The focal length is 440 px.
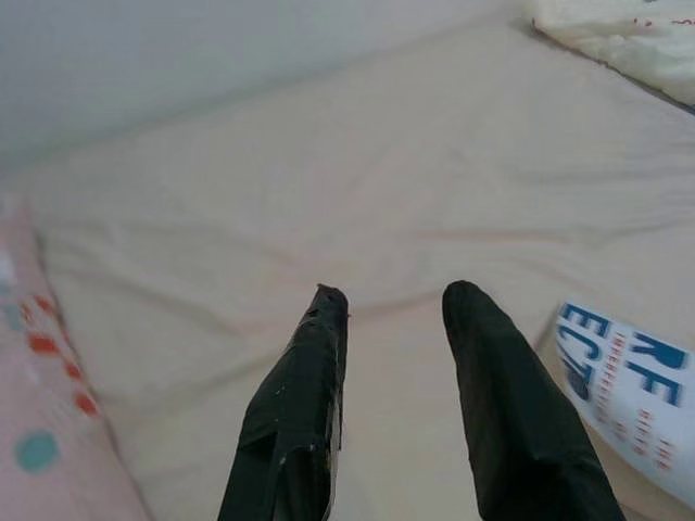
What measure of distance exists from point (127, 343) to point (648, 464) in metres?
0.475

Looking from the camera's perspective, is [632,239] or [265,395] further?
[632,239]

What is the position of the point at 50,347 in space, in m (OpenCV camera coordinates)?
(-0.258, 0.073, 0.378)

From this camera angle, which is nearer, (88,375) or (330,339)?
(330,339)

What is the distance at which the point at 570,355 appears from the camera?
362mm

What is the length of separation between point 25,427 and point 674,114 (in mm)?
779

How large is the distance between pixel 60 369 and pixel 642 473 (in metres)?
0.446

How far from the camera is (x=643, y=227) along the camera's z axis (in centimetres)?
48.1

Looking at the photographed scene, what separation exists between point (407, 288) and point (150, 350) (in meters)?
0.275

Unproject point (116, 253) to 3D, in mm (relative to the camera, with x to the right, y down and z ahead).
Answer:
(-300, -12, 562)

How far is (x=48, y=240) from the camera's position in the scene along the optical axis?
0.602 metres

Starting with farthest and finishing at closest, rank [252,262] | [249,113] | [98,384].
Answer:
[249,113], [252,262], [98,384]

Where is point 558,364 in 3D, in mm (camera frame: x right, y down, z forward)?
(176, 87, 378)

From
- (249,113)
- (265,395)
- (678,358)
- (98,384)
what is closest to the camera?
(265,395)

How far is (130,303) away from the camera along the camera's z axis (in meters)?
0.504

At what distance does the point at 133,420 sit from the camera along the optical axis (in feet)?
1.348

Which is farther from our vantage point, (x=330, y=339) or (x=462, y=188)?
(x=462, y=188)

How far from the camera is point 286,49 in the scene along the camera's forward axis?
816 mm

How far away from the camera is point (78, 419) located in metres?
0.326

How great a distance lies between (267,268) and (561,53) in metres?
0.624

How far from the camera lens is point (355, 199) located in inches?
22.50

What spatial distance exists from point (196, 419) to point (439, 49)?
762 mm

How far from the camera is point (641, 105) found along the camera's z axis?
0.616 m
